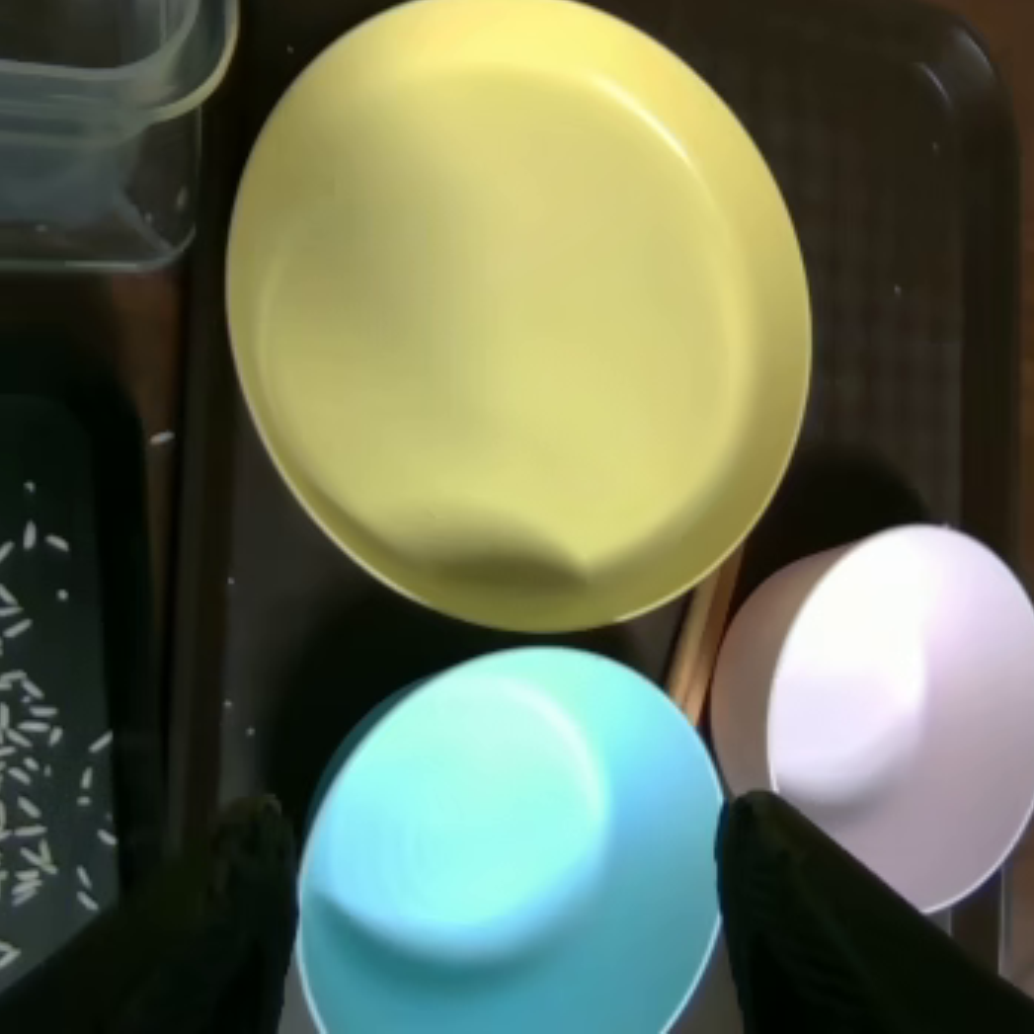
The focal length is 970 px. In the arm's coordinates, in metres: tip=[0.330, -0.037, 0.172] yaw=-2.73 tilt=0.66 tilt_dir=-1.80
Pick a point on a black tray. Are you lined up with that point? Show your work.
Black tray: pixel (851, 72)
Spot straight below the gripper: (219, 661)
Offset right in the image ≈ 0.218 m
Offset up in the image ≈ 0.207 m
Image right, in the arm's axes = (cos(yaw), sin(yaw)) = (cos(-2.73), sin(-2.73)) = (-0.916, -0.400)
Image up, in the arm's axes = (-sin(yaw), cos(yaw)) = (0.400, -0.916)
Move = offset right × image right + offset up × image up = 0.218 × (-0.916, -0.400) + 0.207 × (0.400, -0.916) = (-0.117, -0.277) m
Goal = tip + move = (0.330, -0.037) + (-0.117, -0.277) = (0.213, -0.314) m
Distance to move = √((-0.117)² + (-0.277)²) = 0.301 m
Lined up (within 0.02 m)? 0.301 ≥ 0.02, so no
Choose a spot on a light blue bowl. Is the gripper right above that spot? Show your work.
Light blue bowl: pixel (508, 866)
Spot straight below the gripper: (219, 661)
Offset right in the image ≈ 0.085 m
Offset up in the image ≈ -0.065 m
Image right, in the arm's axes = (cos(yaw), sin(yaw)) = (cos(-2.73), sin(-2.73)) = (-0.916, -0.400)
Image up, in the arm's axes = (-sin(yaw), cos(yaw)) = (0.400, -0.916)
Move = offset right × image right + offset up × image up = 0.085 × (-0.916, -0.400) + (-0.065) × (0.400, -0.916) = (-0.104, 0.026) m
Goal = tip + move = (0.330, -0.037) + (-0.104, 0.026) = (0.226, -0.011) m
Distance to move = √((-0.104)² + 0.026²) = 0.107 m
Lined up (within 0.02 m)? 0.107 ≥ 0.02, so no
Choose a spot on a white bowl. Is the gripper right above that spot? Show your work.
White bowl: pixel (884, 665)
Spot straight below the gripper: (219, 661)
Offset right in the image ≈ 0.233 m
Offset up in the image ≈ -0.009 m
Image right, in the arm's axes = (cos(yaw), sin(yaw)) = (cos(-2.73), sin(-2.73)) = (-0.916, -0.400)
Image up, in the arm's axes = (-sin(yaw), cos(yaw)) = (0.400, -0.916)
Move = offset right × image right + offset up × image up = 0.233 × (-0.916, -0.400) + (-0.009) × (0.400, -0.916) = (-0.217, -0.085) m
Goal = tip + move = (0.330, -0.037) + (-0.217, -0.085) = (0.113, -0.122) m
Distance to move = √((-0.217)² + (-0.085)²) = 0.233 m
Lined up (within 0.02 m)? 0.233 ≥ 0.02, so no
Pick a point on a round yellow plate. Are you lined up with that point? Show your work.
Round yellow plate: pixel (522, 282)
Spot straight below the gripper: (219, 661)
Offset right in the image ≈ 0.086 m
Offset up in the image ≈ 0.112 m
Image right, in the arm's axes = (cos(yaw), sin(yaw)) = (cos(-2.73), sin(-2.73)) = (-0.916, -0.400)
Image up, in the arm's axes = (-sin(yaw), cos(yaw)) = (0.400, -0.916)
Move = offset right × image right + offset up × image up = 0.086 × (-0.916, -0.400) + 0.112 × (0.400, -0.916) = (-0.034, -0.137) m
Goal = tip + move = (0.330, -0.037) + (-0.034, -0.137) = (0.296, -0.174) m
Distance to move = √((-0.034)² + (-0.137)²) = 0.141 m
Lined up (within 0.02 m)? 0.141 ≥ 0.02, so no
